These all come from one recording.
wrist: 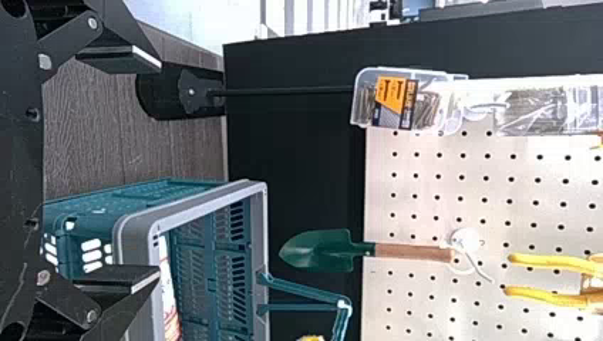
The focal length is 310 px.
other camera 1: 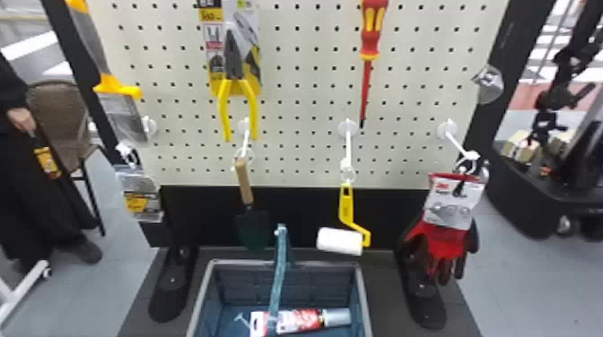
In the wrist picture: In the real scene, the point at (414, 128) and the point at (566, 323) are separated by 33.0 cm, point to point.
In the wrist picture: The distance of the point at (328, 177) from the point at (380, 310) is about 22.3 cm.
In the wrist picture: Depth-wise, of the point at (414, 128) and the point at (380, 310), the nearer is the point at (414, 128).
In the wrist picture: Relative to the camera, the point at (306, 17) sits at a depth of 134.9 cm.
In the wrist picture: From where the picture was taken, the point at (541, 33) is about 40.5 cm away.
